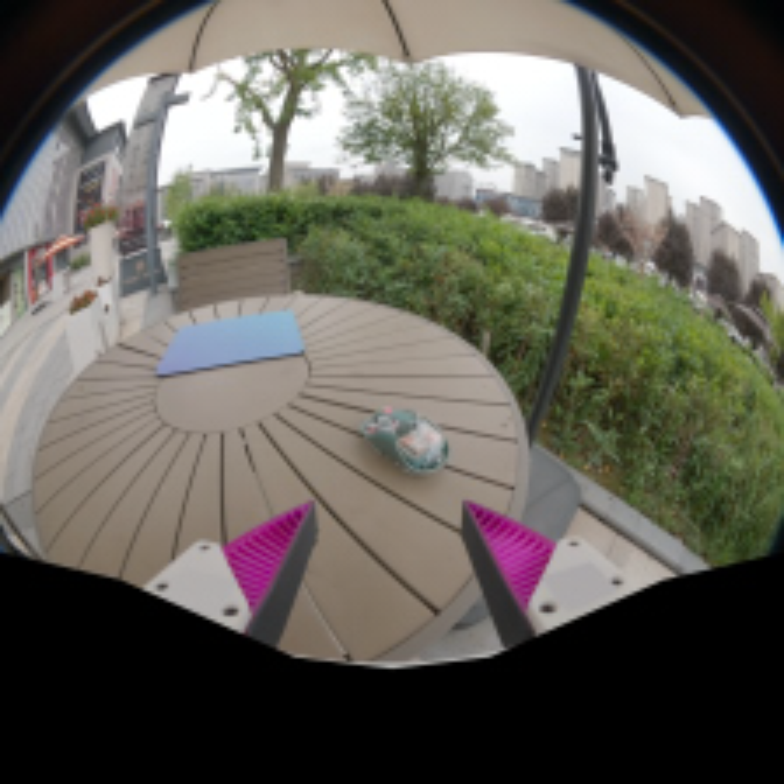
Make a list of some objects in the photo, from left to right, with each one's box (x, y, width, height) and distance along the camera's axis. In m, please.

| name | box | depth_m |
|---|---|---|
| blue rectangular board | [158, 312, 146, 66] | 0.502 |
| green tree | [164, 168, 28, 56] | 3.352 |
| brown wooden chair | [175, 238, 115, 74] | 1.061 |
| black umbrella pole | [528, 66, 70, 378] | 0.492 |
| green tree | [542, 186, 36, 38] | 4.499 |

